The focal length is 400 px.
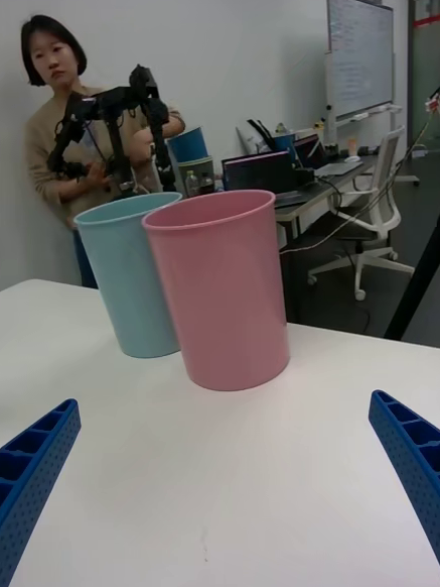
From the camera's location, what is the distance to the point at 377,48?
143.17 inches

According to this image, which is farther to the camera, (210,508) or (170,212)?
(170,212)

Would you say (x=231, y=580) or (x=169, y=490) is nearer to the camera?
(x=231, y=580)

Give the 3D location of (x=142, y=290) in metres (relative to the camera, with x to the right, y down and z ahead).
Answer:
(-0.109, -0.004, 0.558)

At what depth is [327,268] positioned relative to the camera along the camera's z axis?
2.595 metres

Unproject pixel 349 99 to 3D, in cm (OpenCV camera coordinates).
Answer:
(108.9, -162.7, 329.0)

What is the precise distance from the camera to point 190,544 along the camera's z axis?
12.77 inches

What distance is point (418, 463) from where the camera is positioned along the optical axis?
0.112 meters

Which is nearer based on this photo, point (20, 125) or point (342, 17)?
point (20, 125)

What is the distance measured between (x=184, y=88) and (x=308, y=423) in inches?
83.31

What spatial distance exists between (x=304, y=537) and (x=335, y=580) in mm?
38

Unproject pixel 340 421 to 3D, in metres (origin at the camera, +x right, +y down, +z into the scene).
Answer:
(0.128, 0.135, 0.418)

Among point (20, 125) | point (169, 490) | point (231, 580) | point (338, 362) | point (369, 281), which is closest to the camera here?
point (231, 580)

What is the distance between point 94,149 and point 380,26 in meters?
3.513

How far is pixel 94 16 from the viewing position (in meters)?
1.712

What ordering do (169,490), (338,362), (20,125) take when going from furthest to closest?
(20,125) > (338,362) > (169,490)

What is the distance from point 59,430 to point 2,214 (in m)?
1.622

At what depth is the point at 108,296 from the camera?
1.885 feet

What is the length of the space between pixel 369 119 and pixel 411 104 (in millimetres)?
1526

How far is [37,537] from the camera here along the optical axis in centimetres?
35.4

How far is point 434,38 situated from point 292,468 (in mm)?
5842

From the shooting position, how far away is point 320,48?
319.3 centimetres

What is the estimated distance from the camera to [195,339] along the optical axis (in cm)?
48.3
